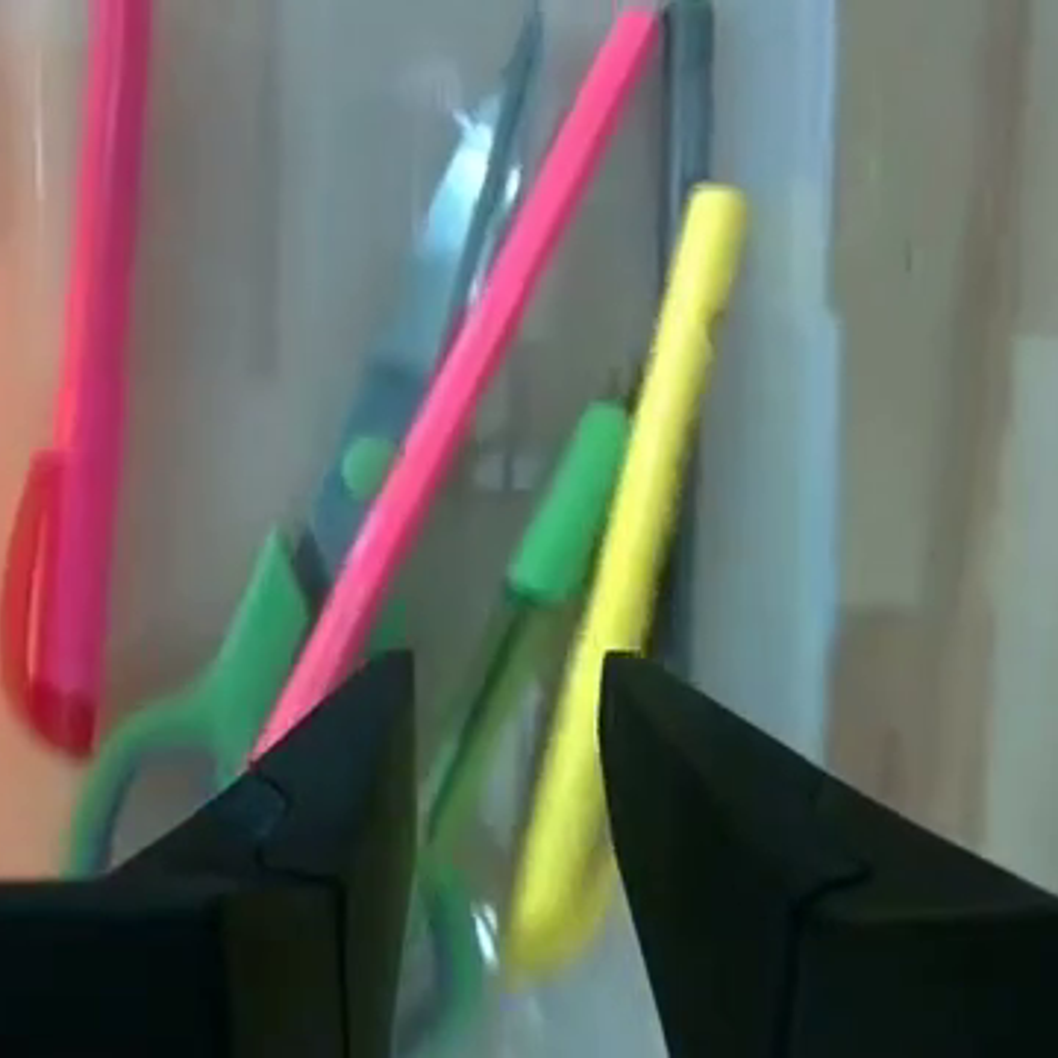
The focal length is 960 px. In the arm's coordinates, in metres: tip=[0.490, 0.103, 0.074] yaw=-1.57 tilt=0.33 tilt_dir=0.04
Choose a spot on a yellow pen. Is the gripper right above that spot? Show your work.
Yellow pen: at (642, 486)
Spot straight below the gripper: (500, 645)
Error right in the picture: about 0.022 m
Error up in the picture: about 0.026 m
Picture right, in the arm's axes = (cos(yaw), sin(yaw)) = (cos(-1.57), sin(-1.57)) = (0.001, -1.000)
Picture up, in the arm's axes = (-sin(yaw), cos(yaw)) = (1.000, 0.001)
Move = error right * picture right + error up * picture up = 0.022 * (0.001, -1.000) + 0.026 * (1.000, 0.001) = (0.026, -0.022) m
New position = tip + move = (0.490, 0.103) + (0.026, -0.022) = (0.516, 0.081) m
Distance to move = sqrt(0.026^2 + (-0.022)^2) = 0.034 m
Lined up (within 0.02 m)? 0.034 >= 0.02, so no
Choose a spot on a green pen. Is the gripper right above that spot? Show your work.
Green pen: at (553, 530)
Spot straight below the gripper: (500, 645)
Error right in the picture: about 0.008 m
Error up in the picture: about 0.019 m
Picture right, in the arm's axes = (cos(yaw), sin(yaw)) = (cos(-1.57), sin(-1.57)) = (0.001, -1.000)
Picture up, in the arm's axes = (-sin(yaw), cos(yaw)) = (1.000, 0.001)
Move = error right * picture right + error up * picture up = 0.008 * (0.001, -1.000) + 0.019 * (1.000, 0.001) = (0.019, -0.008) m
New position = tip + move = (0.490, 0.103) + (0.019, -0.008) = (0.509, 0.095) m
Distance to move = sqrt(0.019^2 + (-0.008)^2) = 0.021 m
Lined up (within 0.02 m)? 0.021 >= 0.02, so no
